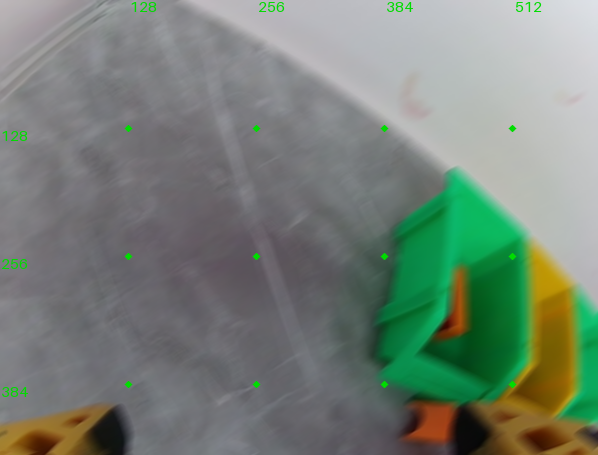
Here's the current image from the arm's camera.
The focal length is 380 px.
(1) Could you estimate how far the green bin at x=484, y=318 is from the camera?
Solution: 32.8 centimeters
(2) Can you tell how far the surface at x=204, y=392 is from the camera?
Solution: 21.7 centimeters
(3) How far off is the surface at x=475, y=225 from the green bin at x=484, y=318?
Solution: 9.2 centimeters
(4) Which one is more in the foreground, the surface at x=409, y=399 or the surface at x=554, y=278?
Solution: the surface at x=409, y=399
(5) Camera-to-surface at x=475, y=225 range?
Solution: 34.3 centimeters
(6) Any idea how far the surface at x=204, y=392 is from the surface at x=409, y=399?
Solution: 17.2 centimeters
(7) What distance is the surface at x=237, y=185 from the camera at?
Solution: 29.7 centimeters
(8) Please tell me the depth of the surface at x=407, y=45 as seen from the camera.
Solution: 37.6 centimeters
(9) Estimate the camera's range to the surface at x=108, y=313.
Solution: 21.0 centimeters
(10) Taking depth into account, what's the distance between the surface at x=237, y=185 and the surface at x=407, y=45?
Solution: 25.5 centimeters
